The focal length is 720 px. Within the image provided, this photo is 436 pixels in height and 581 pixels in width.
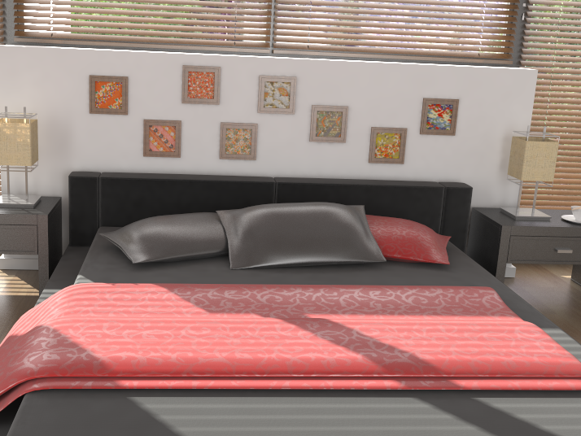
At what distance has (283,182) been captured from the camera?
3.81 m

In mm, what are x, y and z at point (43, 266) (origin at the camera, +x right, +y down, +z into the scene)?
(-1209, 237, 3476)

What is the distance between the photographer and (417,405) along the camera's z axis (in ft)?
6.82

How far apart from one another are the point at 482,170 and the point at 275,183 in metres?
1.20

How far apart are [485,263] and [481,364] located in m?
1.76

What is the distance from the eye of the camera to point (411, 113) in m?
4.00

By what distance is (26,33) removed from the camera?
387 centimetres

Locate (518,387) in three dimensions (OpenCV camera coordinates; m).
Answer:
(0.68, 0.50, 2.19)

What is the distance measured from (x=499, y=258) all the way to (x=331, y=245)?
1052mm

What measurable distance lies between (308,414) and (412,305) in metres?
0.92

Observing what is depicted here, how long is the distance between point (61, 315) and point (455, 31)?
2.82 meters

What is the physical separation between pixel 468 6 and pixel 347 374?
2.82m

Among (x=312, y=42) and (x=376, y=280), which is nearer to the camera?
(x=376, y=280)

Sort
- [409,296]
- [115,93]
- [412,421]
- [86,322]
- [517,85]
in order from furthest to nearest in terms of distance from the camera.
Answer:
[517,85], [115,93], [409,296], [86,322], [412,421]

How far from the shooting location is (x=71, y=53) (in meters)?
3.67

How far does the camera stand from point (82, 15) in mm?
3900

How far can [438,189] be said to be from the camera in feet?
12.9

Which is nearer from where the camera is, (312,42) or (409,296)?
(409,296)

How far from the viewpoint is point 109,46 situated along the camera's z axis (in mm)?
3977

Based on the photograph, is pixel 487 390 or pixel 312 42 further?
pixel 312 42

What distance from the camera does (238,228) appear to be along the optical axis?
3298 mm

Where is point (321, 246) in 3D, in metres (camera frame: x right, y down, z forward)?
(0.14, 0.13, 3.24)

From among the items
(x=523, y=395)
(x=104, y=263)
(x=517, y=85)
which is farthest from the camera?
(x=517, y=85)
